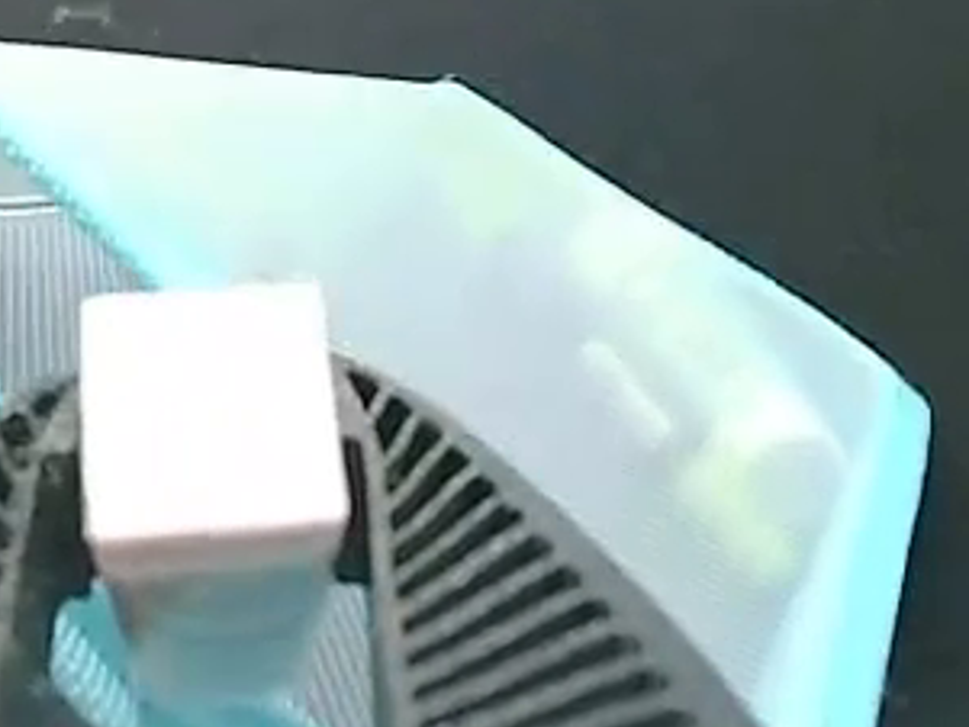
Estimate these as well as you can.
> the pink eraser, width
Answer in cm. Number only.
2.0
